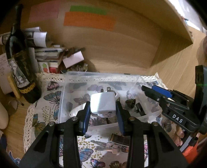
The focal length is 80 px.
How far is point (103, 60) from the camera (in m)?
0.371
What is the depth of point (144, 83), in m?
0.253
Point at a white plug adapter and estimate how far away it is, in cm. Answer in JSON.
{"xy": [102, 104], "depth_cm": 10.5}
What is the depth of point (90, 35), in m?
0.278
